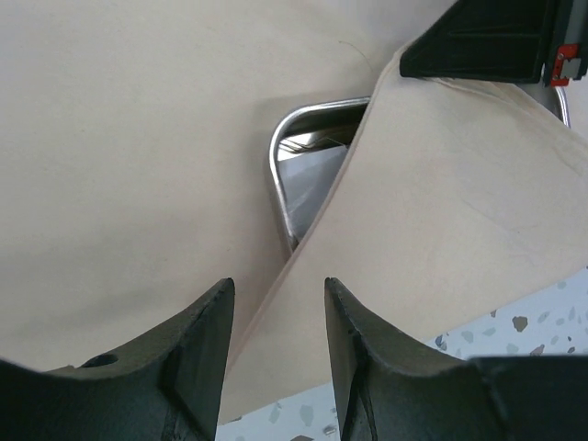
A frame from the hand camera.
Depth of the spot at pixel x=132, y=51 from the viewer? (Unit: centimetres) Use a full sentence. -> The camera is separated from the spot at pixel x=132, y=51 by 21.1 cm.
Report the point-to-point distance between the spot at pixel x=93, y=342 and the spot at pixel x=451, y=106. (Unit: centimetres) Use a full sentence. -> The real-world distance between the spot at pixel x=93, y=342 and the spot at pixel x=451, y=106 is approximately 27.8 cm.
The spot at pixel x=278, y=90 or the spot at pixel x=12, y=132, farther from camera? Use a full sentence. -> Of the spot at pixel x=278, y=90 and the spot at pixel x=12, y=132, the one sitting further away is the spot at pixel x=278, y=90.
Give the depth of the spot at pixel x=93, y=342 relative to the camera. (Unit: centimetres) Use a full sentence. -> Seen from the camera, the spot at pixel x=93, y=342 lies at a depth of 21.1 cm.
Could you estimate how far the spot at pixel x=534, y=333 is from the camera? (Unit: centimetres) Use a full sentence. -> The camera sees the spot at pixel x=534, y=333 at a depth of 33.3 cm.
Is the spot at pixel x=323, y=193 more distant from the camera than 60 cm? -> no
